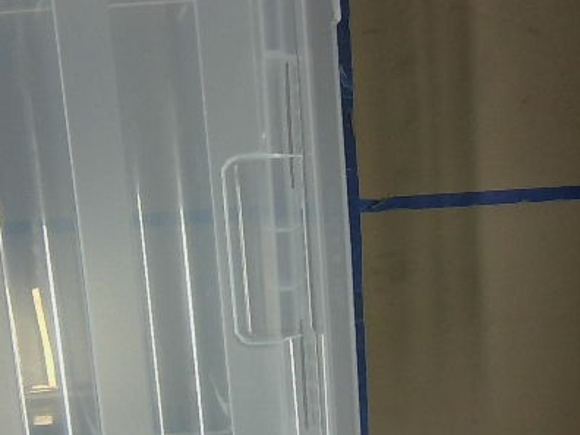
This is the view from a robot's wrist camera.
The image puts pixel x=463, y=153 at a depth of 0.48 m.
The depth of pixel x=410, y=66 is 0.47 m.
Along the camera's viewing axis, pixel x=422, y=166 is 0.48 m out.
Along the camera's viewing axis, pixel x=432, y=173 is 0.48 m out.
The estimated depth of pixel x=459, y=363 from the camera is 0.49 m.
